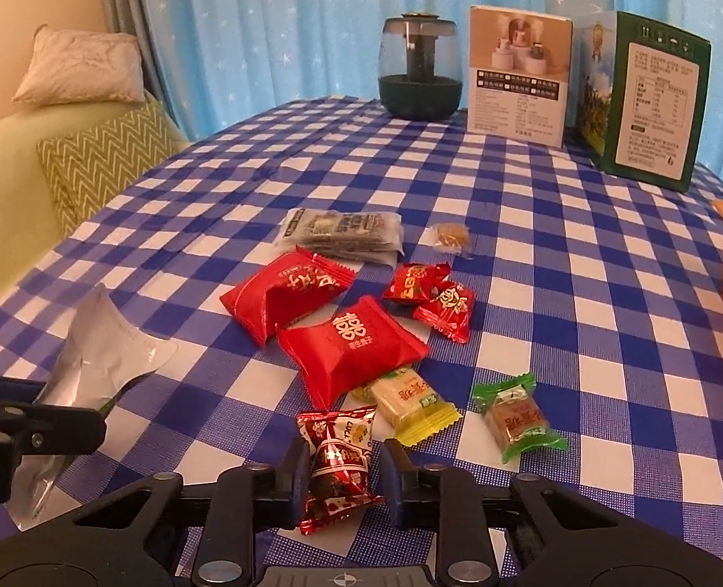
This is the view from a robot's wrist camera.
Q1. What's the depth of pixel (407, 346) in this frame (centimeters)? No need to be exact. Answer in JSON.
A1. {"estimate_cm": 20}

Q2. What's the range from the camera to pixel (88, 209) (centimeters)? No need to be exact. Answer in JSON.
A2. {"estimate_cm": 99}

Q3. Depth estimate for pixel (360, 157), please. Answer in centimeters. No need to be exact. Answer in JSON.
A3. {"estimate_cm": 44}

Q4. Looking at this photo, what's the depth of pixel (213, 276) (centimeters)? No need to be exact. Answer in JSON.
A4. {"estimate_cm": 28}

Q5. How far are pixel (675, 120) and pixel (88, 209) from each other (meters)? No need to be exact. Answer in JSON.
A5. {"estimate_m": 1.27}

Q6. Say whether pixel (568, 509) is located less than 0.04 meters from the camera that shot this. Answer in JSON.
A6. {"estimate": false}

